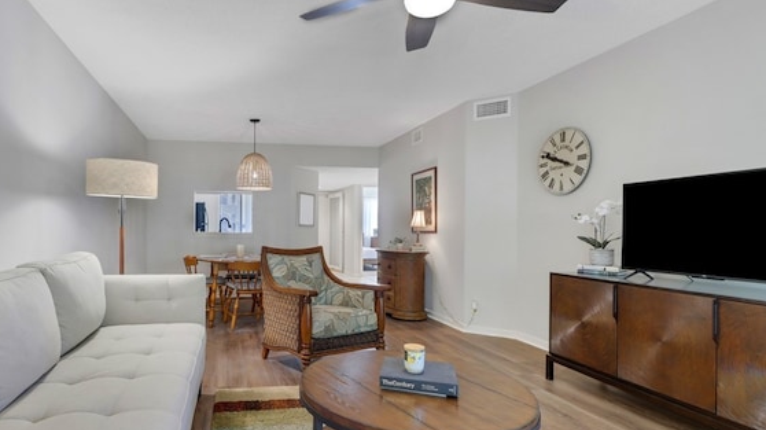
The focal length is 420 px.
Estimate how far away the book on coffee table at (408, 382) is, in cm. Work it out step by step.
Edge pixels: (379, 373), (458, 383)
Real span ≈ 28.8 cm
Apparent span = √((458 − 379)² + (383 − 373)²) = 80 px
Depth = focal length × real span ÷ apparent span = 420 × 28.8 ÷ 80 = 151.2 cm
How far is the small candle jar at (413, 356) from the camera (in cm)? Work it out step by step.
Edge pixels: (414, 343), (414, 374)
Real span ≈ 11.9 cm
Apparent span = 374 − 343 = 31 px
Depth = focal length × real span ÷ apparent span = 420 × 11.9 ÷ 31 = 161.2 cm
